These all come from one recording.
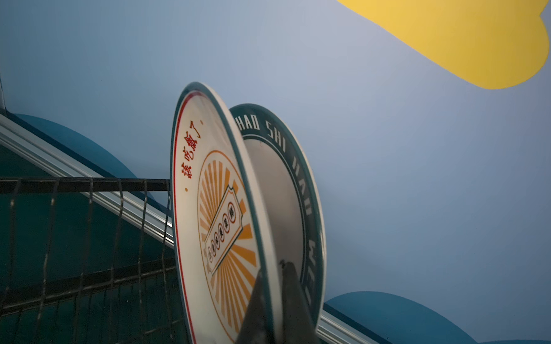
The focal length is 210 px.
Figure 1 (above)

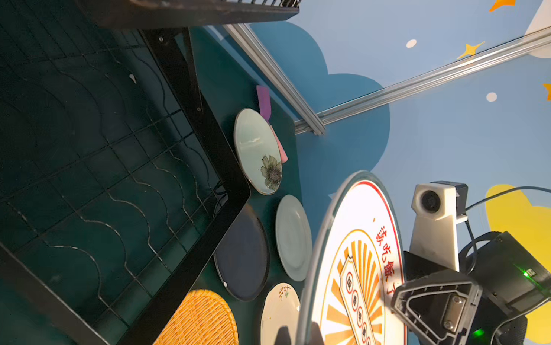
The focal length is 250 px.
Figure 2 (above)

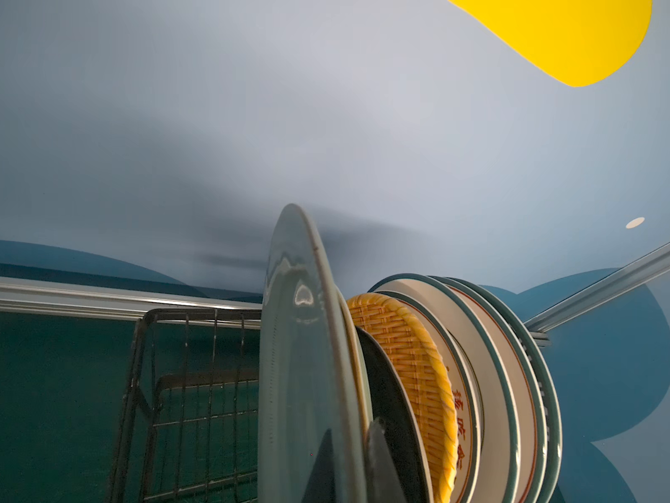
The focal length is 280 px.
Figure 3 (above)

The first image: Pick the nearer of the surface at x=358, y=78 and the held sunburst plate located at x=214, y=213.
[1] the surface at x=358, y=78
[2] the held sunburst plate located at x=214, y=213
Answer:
[2]
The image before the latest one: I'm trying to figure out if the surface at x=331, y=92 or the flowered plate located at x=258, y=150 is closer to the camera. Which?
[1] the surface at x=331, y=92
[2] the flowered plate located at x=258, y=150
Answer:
[2]
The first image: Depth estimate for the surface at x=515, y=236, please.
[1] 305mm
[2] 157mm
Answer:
[1]
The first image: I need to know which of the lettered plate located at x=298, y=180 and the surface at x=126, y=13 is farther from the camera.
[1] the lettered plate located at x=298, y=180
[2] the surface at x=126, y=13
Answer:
[2]
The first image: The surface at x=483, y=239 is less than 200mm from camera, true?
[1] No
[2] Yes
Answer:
[1]
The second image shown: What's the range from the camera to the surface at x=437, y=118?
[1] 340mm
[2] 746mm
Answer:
[2]
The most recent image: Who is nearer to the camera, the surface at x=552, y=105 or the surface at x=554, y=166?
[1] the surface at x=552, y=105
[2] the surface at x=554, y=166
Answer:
[1]
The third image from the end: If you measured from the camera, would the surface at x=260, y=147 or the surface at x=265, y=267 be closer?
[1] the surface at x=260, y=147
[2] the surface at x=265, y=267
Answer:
[2]
